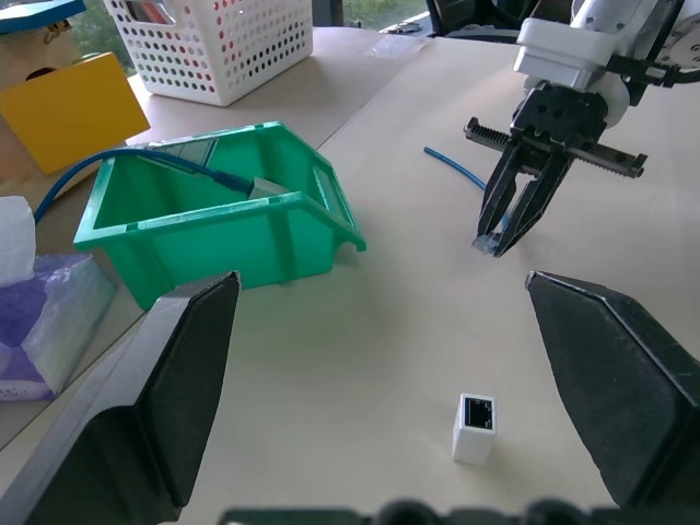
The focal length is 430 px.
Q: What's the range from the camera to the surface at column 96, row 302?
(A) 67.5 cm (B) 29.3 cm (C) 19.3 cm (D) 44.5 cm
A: B
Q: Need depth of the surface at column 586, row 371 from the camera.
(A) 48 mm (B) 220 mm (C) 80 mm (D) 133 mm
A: C
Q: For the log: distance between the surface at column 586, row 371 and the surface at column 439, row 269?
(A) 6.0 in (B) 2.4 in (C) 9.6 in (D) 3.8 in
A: C
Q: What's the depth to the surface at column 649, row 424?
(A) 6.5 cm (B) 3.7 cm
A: A
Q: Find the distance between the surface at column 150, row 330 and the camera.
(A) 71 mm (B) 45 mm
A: A
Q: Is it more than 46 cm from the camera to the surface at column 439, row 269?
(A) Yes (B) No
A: B
